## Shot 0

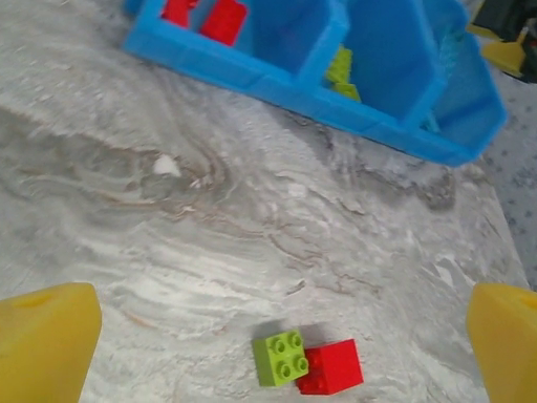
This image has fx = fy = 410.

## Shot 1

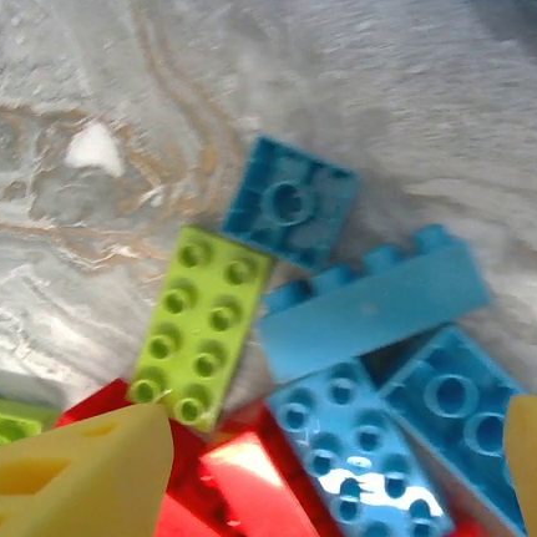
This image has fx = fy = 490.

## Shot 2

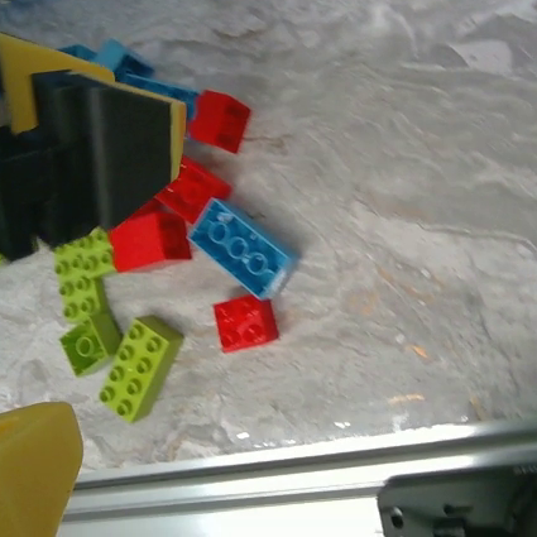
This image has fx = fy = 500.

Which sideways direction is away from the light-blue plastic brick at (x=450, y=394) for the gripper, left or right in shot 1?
left

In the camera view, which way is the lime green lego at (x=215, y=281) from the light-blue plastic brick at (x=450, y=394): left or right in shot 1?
left

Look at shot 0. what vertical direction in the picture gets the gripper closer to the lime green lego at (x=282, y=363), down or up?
down

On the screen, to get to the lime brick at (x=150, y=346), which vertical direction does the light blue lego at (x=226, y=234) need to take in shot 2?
down

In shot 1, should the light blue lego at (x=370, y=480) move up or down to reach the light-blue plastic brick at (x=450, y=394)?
up

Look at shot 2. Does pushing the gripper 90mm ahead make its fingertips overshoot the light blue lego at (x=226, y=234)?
Nope.

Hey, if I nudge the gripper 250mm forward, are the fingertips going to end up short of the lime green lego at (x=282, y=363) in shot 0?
Nope.

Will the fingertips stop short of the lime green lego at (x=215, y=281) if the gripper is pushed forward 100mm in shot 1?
Nope.

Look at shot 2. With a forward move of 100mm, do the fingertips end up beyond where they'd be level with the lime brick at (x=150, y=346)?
Nope.

